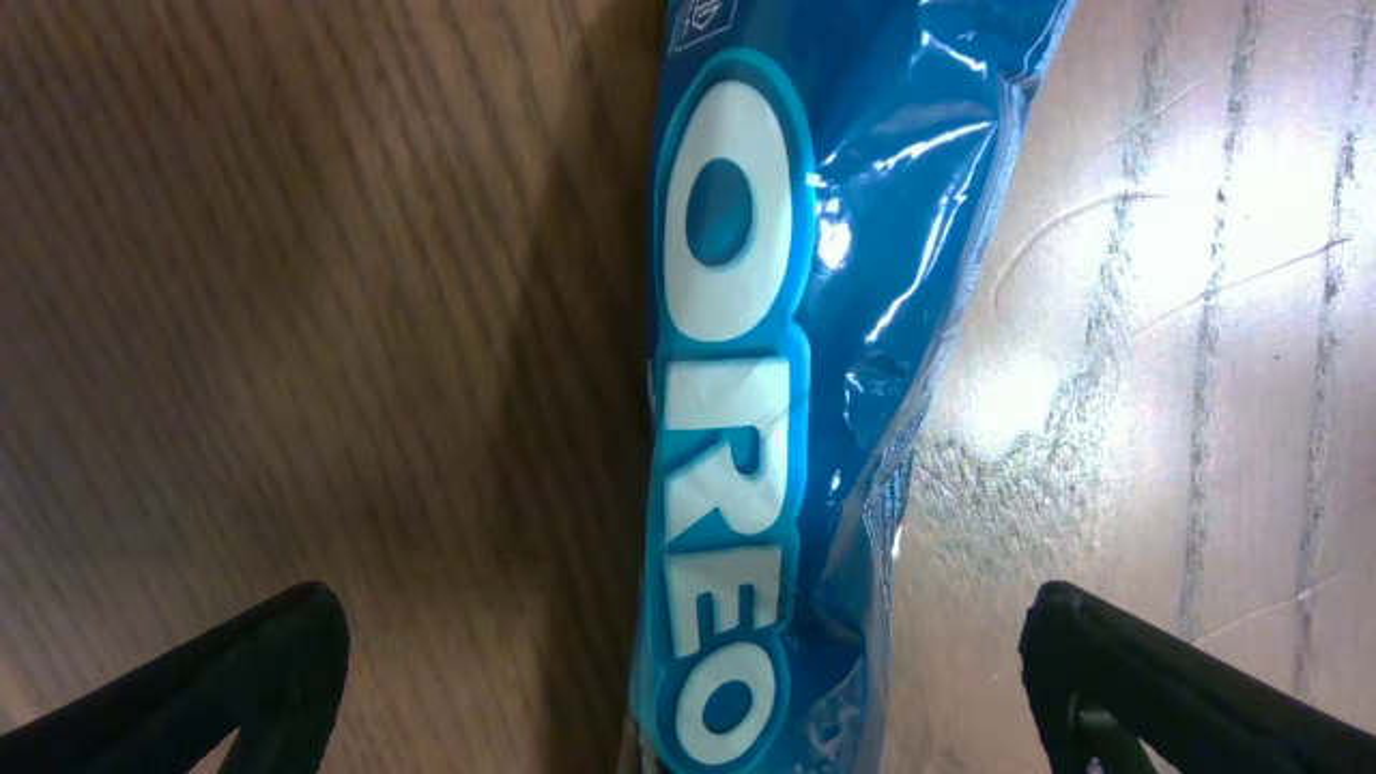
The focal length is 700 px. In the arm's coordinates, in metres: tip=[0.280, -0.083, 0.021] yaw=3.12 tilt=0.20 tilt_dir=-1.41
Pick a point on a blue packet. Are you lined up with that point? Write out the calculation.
Blue packet: pixel (839, 121)
Where the gripper would land: (680, 640)
Error right in the image ≈ 0.017 m
Error up in the image ≈ 0.065 m
Image right, in the arm's axes = (cos(yaw), sin(yaw)) = (cos(3.12), sin(3.12)) = (-1.000, 0.022)
Image up, in the arm's axes = (-sin(yaw), cos(yaw)) = (-0.022, -1.000)
Move = error right · image right + error up · image up = 0.017 · (-1.000, 0.022) + 0.065 · (-0.022, -1.000) = (-0.018, -0.065) m
Goal = tip + move = (0.280, -0.083) + (-0.018, -0.065) = (0.262, -0.148) m
Length of the move = √((-0.018)² + (-0.065)²) = 0.067 m
Lined up (within 0.02 m)? 0.067 ≥ 0.02, so no
